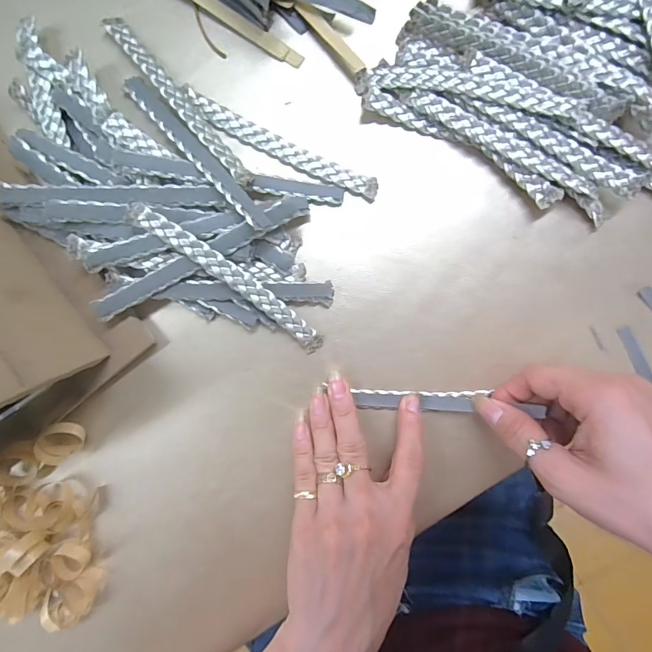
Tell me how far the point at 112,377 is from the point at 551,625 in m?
0.38

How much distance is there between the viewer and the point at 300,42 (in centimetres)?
25.4

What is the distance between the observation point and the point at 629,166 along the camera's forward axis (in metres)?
0.25

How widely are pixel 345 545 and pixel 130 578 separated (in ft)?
0.54

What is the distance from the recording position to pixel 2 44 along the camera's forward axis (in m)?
0.26

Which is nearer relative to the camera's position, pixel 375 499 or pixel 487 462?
pixel 375 499

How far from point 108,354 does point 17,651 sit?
0.22 m

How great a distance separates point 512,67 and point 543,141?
47 millimetres

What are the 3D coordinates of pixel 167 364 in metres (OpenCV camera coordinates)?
(-0.105, 0.025, 0.266)

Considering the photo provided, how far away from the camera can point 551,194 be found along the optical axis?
24.6 centimetres

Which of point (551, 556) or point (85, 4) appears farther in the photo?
point (551, 556)

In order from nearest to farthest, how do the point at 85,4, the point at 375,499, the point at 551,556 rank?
the point at 375,499 → the point at 85,4 → the point at 551,556

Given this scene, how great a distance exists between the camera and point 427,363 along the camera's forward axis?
265mm

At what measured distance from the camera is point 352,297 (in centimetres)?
26.4

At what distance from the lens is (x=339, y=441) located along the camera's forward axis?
25.1 centimetres

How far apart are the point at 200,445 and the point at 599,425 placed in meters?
0.23

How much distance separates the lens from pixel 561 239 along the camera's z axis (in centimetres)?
25.9

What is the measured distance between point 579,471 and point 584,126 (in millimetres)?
200

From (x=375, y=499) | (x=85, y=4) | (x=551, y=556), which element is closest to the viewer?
(x=375, y=499)

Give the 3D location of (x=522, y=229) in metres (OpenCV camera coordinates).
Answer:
(0.126, -0.062, 0.259)

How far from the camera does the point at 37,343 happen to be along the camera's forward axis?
0.22 meters

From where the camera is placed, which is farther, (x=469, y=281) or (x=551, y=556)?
(x=551, y=556)

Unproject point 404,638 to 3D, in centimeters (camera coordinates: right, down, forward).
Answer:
(6.0, 23.9, 30.7)
